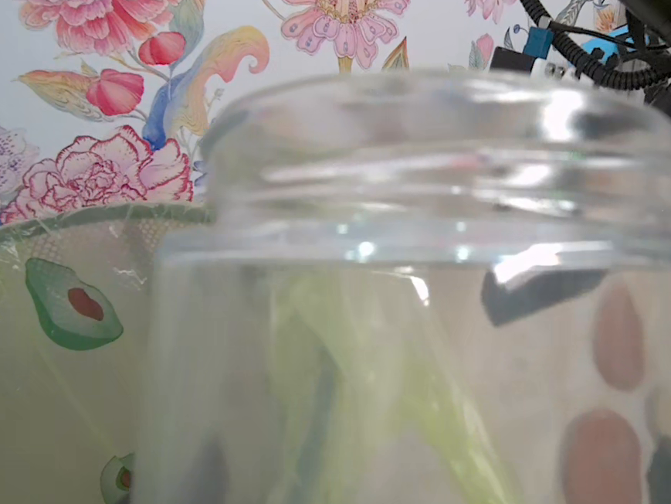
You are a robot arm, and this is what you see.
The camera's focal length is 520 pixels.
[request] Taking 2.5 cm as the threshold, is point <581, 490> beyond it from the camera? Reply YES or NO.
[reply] YES
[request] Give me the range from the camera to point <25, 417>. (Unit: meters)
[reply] 0.332 m
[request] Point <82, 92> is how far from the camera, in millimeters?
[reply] 483 mm
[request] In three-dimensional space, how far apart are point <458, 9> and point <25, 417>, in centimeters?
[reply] 54.1 cm
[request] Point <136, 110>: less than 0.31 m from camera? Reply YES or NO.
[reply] NO
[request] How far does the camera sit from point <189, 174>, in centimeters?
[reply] 56.0 cm
